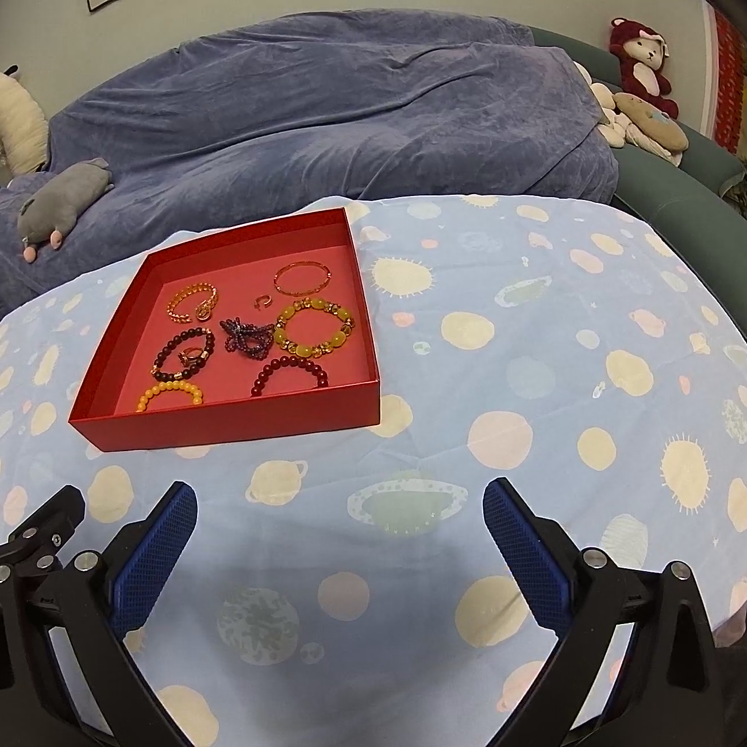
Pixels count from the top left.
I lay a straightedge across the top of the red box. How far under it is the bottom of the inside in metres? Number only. 0.047
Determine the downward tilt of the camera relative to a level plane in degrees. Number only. 52
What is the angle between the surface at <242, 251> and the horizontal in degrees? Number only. 85
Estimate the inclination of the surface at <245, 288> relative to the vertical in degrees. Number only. 89
